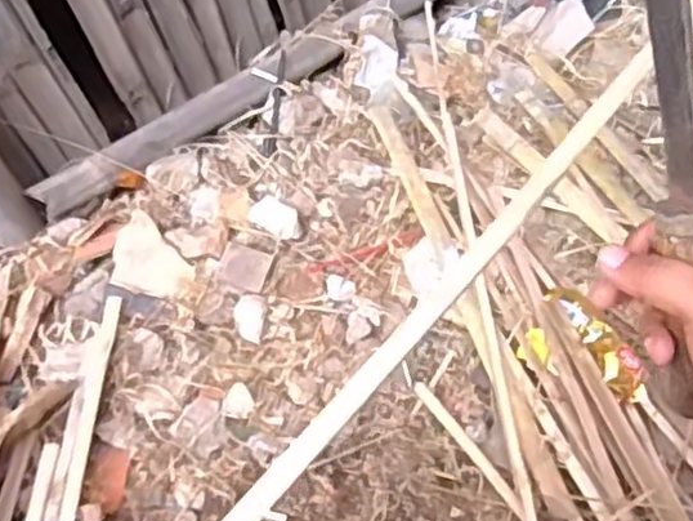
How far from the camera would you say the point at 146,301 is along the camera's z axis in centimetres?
94.0

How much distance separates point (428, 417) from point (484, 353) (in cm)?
9.2

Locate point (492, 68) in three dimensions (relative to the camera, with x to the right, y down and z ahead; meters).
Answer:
(0.210, -0.274, 1.132)

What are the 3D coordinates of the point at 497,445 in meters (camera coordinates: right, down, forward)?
(0.162, 0.196, 0.854)

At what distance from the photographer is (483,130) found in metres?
1.043

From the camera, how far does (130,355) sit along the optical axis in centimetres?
92.5

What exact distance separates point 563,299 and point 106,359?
487 mm

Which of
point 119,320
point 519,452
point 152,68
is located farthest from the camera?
point 152,68

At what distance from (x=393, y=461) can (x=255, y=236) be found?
0.989ft

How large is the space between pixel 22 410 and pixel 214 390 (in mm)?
179

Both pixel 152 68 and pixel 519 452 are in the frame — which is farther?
pixel 152 68

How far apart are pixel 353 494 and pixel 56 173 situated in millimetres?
498

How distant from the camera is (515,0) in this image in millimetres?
1189

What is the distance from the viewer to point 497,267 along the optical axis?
93.4 centimetres

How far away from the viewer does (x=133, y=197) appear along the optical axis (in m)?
1.014

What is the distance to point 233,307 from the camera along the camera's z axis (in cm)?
95.3

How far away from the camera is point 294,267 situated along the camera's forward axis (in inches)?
38.03

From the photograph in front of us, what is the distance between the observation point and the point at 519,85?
1.096 m

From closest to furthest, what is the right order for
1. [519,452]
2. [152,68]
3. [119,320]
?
1. [519,452]
2. [119,320]
3. [152,68]

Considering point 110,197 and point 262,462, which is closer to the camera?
point 262,462

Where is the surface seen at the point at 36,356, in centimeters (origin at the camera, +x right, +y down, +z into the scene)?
(-31.3, 9.7, 92.5)

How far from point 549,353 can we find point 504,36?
20.61 inches
